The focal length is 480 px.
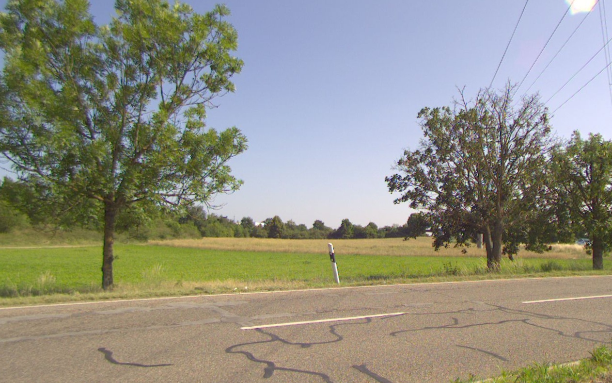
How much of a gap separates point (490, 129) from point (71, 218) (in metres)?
15.5

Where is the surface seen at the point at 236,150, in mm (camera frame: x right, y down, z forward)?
(-1889, -1063, 13385)

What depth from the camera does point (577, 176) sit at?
22.8 meters

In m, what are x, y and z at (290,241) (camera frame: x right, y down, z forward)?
(-2.07, 6.56, 65.53)

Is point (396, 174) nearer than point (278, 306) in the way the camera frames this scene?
No

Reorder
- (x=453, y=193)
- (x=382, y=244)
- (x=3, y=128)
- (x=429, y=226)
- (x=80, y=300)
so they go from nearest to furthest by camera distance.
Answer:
(x=80, y=300) → (x=3, y=128) → (x=429, y=226) → (x=453, y=193) → (x=382, y=244)

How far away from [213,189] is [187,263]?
13732mm

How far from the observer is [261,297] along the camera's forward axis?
9.43 meters

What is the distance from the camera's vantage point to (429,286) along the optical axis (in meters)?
10.9

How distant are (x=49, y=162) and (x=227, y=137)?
14.1 ft

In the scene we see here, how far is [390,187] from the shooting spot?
18723 millimetres

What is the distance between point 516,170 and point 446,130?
141 inches

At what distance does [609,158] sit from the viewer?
2088 cm

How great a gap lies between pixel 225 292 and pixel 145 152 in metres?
5.77

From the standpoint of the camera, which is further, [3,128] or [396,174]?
[396,174]

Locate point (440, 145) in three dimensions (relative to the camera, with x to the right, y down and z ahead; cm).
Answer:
(504, -166, 1774)

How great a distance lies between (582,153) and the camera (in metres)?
19.1

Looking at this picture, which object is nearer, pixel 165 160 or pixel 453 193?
pixel 165 160

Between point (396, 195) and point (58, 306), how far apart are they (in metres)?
13.7

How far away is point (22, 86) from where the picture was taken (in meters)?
10.1

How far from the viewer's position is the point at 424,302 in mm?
8789

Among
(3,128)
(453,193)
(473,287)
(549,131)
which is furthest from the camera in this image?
(453,193)

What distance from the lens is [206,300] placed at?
29.6 ft
